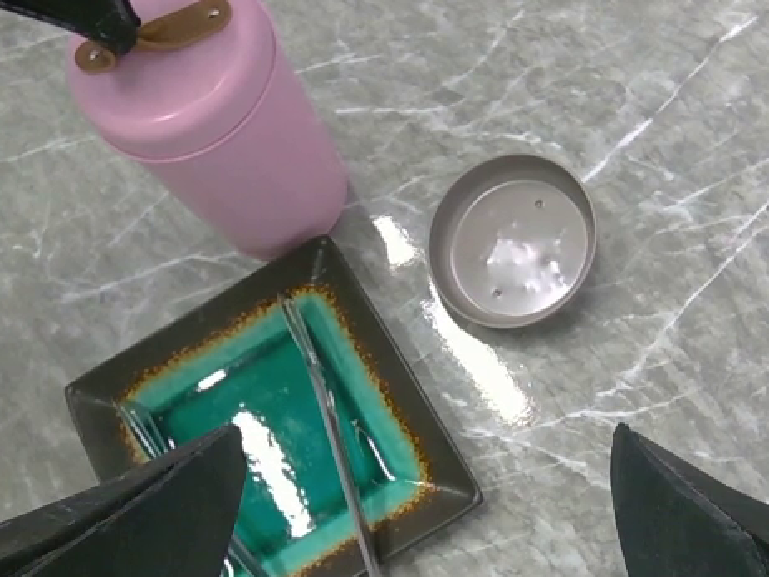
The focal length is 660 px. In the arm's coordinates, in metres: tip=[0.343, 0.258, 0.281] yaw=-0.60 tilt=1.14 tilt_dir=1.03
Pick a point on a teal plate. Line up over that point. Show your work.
Teal plate: pixel (221, 366)
Going straight down, the gripper lands at: (495, 502)
Gap right in the picture ≈ -0.181 m
Gap up in the picture ≈ 0.089 m
Picture right, in the arm's axes = (cos(yaw), sin(yaw)) = (cos(-0.60), sin(-0.60)) = (0.825, -0.565)
Picture up, in the arm's axes = (-sin(yaw), cos(yaw)) = (0.565, 0.825)
Move = gap right × picture right + gap up × picture up = -0.181 × (0.825, -0.565) + 0.089 × (0.565, 0.825) = (-0.099, 0.176) m
Goal = tip + move = (0.343, 0.258) + (-0.099, 0.176) = (0.244, 0.434) m
Distance to move = √((-0.099)² + 0.176²) = 0.202 m
Lined up before the move (within 0.02 m)? 0.202 ≥ 0.02, so no
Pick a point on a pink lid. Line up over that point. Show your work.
Pink lid: pixel (165, 103)
Going straight down, the gripper lands at: (495, 502)
Gap right in the picture ≈ -0.144 m
Gap up in the picture ≈ 0.178 m
Picture right, in the arm's axes = (cos(yaw), sin(yaw)) = (cos(-0.60), sin(-0.60)) = (0.825, -0.565)
Picture up, in the arm's axes = (-sin(yaw), cos(yaw)) = (0.565, 0.825)
Move = gap right × picture right + gap up × picture up = -0.144 × (0.825, -0.565) + 0.178 × (0.565, 0.825) = (-0.018, 0.228) m
Goal = tip + move = (0.343, 0.258) + (-0.018, 0.228) = (0.325, 0.486) m
Distance to move = √((-0.018)² + 0.228²) = 0.229 m
Lined up before the move (within 0.02 m)? 0.229 ≥ 0.02, so no
